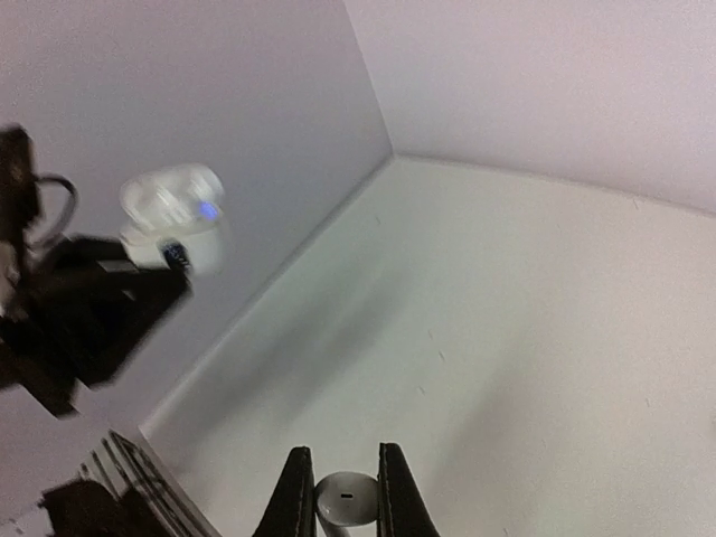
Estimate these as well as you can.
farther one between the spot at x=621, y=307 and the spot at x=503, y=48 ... the spot at x=503, y=48
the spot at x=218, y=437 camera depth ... 43.8cm
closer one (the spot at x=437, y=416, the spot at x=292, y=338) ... the spot at x=437, y=416
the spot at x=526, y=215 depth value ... 53.9cm
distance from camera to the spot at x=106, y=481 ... 40.9cm
